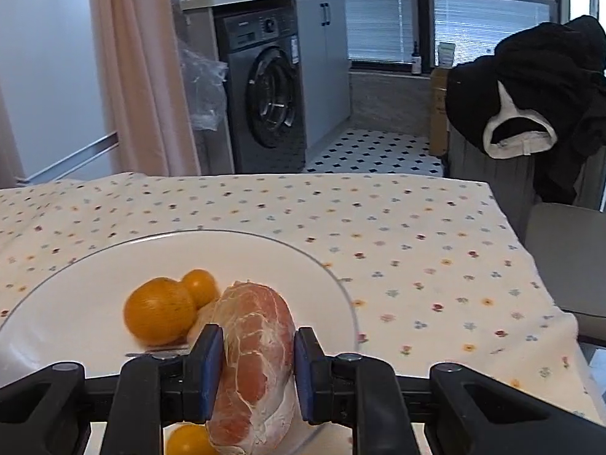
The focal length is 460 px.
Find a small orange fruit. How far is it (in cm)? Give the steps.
Pixel: (157, 312)
Edges: (127, 328), (191, 296)
Size in the image = sqrt((191 - 127)**2 + (328 - 296)**2) = 72 px
Physical size ~ 4.3 cm
Distance from the camera = focal length * physical size / size in the image = 460 * 4.3 / 72 = 27.5 cm
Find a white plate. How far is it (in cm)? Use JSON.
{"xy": [69, 318], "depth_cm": 27.5}
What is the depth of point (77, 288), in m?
0.289
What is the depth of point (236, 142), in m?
1.727
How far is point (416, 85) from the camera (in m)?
2.445
